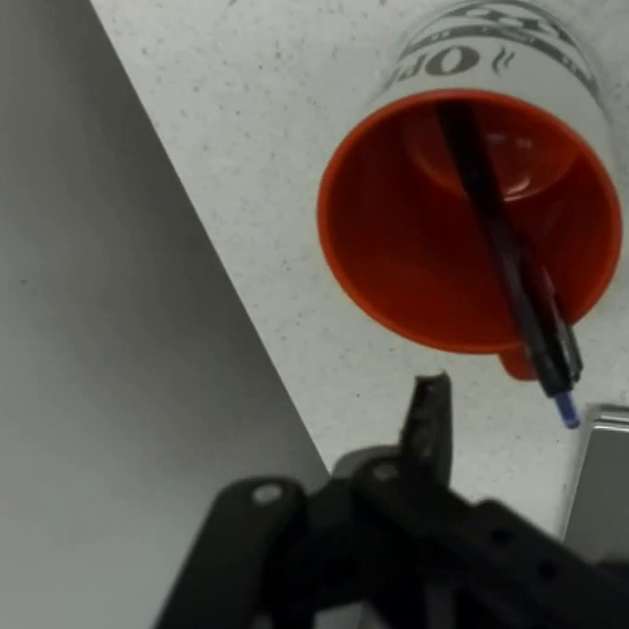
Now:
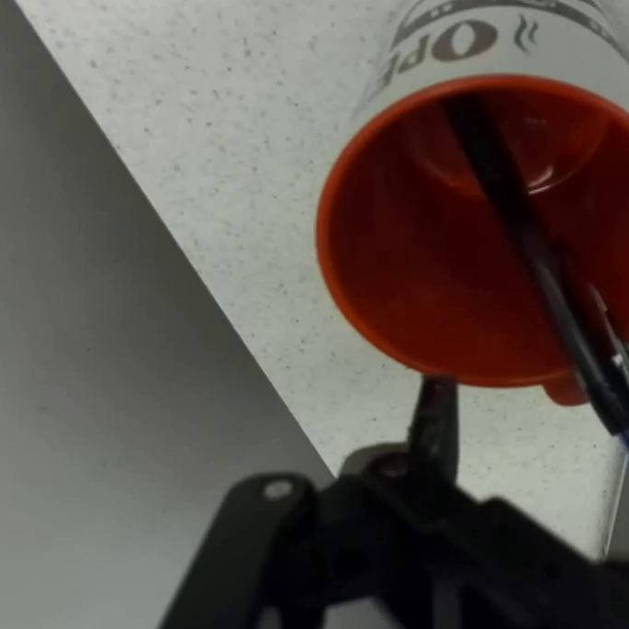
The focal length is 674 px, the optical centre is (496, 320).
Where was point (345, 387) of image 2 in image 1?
[334, 362]
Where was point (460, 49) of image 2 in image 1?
[447, 67]
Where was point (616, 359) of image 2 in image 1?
[557, 334]
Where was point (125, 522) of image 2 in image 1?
[118, 472]
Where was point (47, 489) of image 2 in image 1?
[53, 429]
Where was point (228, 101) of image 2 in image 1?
[257, 94]
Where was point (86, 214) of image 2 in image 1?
[118, 184]
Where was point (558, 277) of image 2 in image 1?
[517, 265]
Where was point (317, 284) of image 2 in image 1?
[318, 264]
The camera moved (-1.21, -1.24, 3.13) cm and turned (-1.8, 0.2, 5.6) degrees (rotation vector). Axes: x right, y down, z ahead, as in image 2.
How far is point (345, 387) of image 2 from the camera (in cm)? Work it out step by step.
Match in image 1: (334, 362)
Lens distortion: small
Corrected for the turn = (334, 362) rotated by (1.8, -0.2, -5.6) degrees = (336, 357)
Parallax in y = 357 - 387 = -30 px
Pixels from centre = 357 - 320 = 37 px
Depth = (focal length * move down - pixels from centre * move ahead) / parallax = (674 * (-1.24) - 37 * 3.13) / (-30) = (-835.76 - 115.81) / (-30) = -951.57 / (-30) = 31.7 cm
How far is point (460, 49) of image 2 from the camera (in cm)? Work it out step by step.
Match in image 1: (447, 67)
Lens distortion: small
Corrected for the turn = (447, 67) rotated by (1.8, -0.2, -5.6) degrees = (418, 49)
Parallax in x = 418 - 460 = -42 px
Pixels from centre = 418 - 496 = -78 px
Depth = (focal length * move right - pixels from centre * move ahead) / parallax = (674 * (-1.21) - (-78) * 3.13) / (-42) = (-815.54 - (-244.14)) / (-42) = -571.4 / (-42) = 13.6 cm
